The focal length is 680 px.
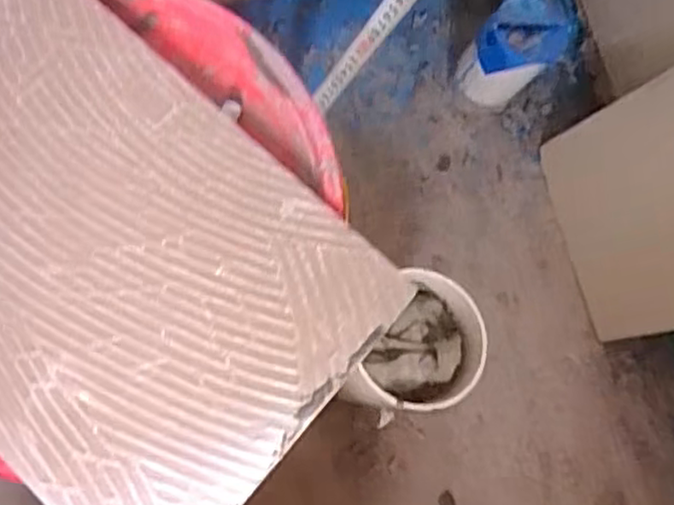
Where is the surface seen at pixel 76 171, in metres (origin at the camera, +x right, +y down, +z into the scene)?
(-0.151, -0.047, 0.371)

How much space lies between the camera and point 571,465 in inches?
30.75

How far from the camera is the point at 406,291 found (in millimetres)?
403

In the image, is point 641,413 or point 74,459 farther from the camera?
point 641,413

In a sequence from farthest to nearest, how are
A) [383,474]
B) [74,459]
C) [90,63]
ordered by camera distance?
[383,474], [90,63], [74,459]

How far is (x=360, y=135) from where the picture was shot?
2.540 feet

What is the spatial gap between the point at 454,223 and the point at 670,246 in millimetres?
202

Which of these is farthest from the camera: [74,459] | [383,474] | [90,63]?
[383,474]

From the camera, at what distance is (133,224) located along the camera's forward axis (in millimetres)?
374

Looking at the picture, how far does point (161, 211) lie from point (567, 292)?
1.809ft

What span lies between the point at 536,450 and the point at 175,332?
52.4cm

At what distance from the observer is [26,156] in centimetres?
36.8

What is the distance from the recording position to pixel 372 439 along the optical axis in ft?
2.40

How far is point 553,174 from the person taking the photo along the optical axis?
2.688 ft

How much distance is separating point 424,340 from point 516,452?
0.27m

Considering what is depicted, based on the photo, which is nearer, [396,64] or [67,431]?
[67,431]

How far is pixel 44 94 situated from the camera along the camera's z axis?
376 millimetres

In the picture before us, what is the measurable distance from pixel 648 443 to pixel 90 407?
0.62m

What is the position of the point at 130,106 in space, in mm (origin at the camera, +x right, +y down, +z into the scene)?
(-122, -87, 382)

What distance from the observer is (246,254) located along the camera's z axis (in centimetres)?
38.3

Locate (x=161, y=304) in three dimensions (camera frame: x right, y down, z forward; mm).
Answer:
(-99, 29, 371)

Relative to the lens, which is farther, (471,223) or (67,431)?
(471,223)

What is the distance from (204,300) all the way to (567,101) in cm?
60.4
